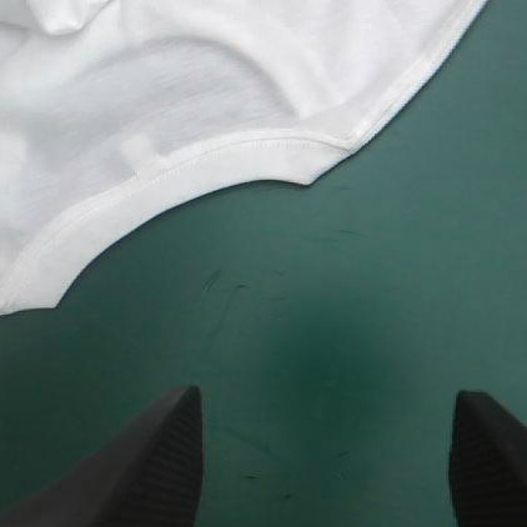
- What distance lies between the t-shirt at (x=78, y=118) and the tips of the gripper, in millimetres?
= 233
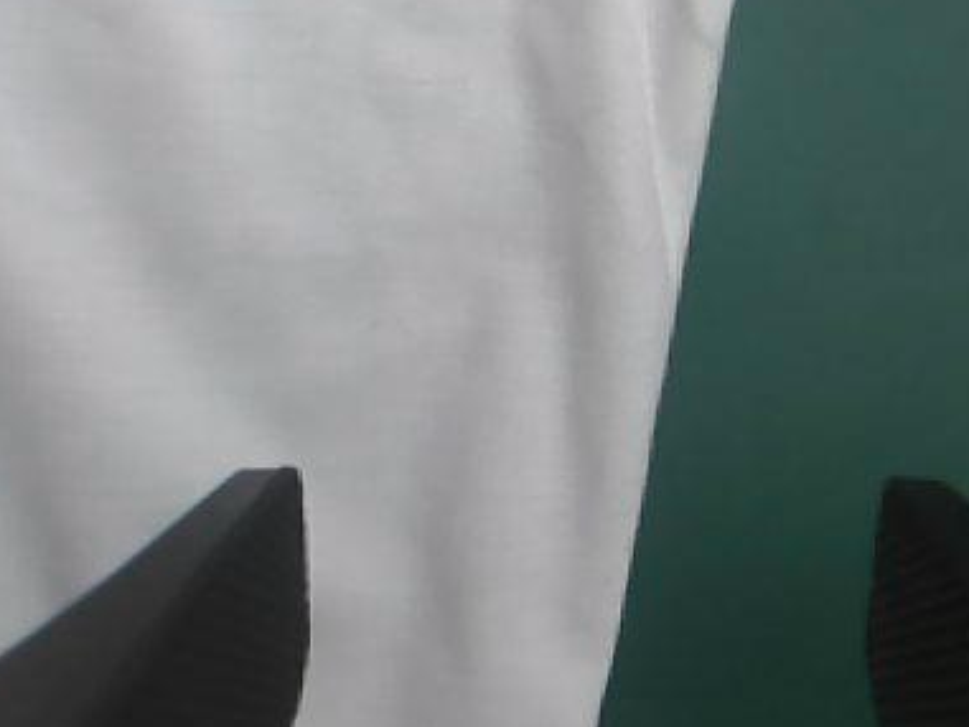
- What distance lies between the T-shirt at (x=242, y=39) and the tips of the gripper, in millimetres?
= 107
